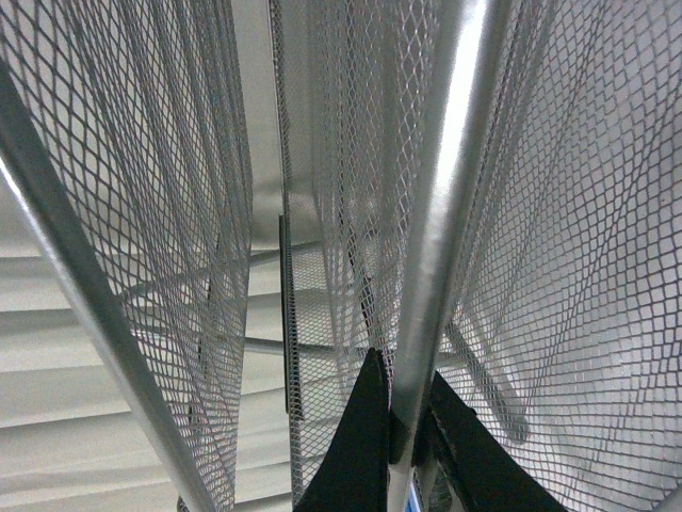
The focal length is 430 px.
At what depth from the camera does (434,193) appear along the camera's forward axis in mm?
61

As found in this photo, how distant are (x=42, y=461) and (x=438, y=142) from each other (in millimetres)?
746

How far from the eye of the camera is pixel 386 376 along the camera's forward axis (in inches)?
3.22

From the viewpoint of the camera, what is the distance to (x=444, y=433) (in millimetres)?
69

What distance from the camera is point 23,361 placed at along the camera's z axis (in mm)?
470

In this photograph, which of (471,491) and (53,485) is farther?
(53,485)

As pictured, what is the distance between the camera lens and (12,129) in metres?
0.064

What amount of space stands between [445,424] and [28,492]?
78.7cm

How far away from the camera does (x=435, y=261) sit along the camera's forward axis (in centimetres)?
6.4

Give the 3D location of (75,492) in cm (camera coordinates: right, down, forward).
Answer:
(-40.6, 35.2, 64.0)

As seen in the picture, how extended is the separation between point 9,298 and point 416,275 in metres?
0.492

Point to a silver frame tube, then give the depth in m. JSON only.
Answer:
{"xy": [449, 192], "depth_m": 0.061}

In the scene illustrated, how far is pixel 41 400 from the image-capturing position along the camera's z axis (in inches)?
20.86

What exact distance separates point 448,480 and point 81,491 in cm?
77.7

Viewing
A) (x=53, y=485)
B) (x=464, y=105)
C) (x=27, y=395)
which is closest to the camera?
(x=464, y=105)

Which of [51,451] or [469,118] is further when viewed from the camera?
[51,451]

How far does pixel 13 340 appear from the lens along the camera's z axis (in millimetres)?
452

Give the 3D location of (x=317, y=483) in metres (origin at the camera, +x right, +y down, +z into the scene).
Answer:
(-0.004, 0.032, 0.061)
